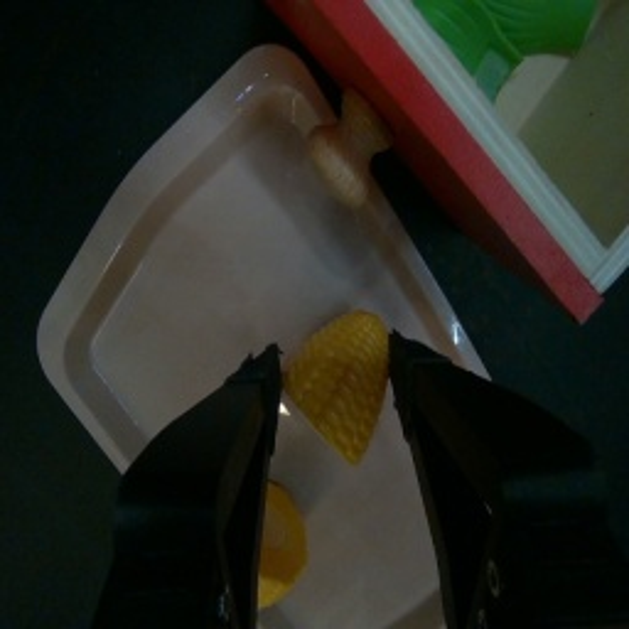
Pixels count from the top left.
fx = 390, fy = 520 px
Input: Estimate the true distance between pixel (72,52) and the pink tray at (148,271). Reply in plain English.
Output: Looks like 7.2 cm.
Input: Judge whether the pink tray at (148,271) lies more than 7.4 cm away from the camera. Write 1 for yes and 0 for no.
Output: 1
Input: I want to know how far pixel (170,406) is from the camera. Reply in plain English.
Output: Estimated at 18.4 cm.
Input: For pixel (72,52) and pixel (72,443), whose distance to the camera is larger? Reply in plain English.
Output: Pixel (72,443) is further.
Input: Compute the depth of pixel (148,423) in camera coordinates. Reply in plain English.
Output: Roughly 18.6 cm from the viewpoint.
Input: Estimate the true distance between pixel (323,303) and pixel (323,291). Reply in plain English.
Output: It comes to 0.4 cm.
Input: distance pixel (72,443) and pixel (170,406)
Reply in plain English.
Output: Looks like 5.8 cm.
Input: Relative to the camera, is pixel (323,291) farther off than pixel (605,246)? Write 1 for yes and 0 for no.
Output: 1
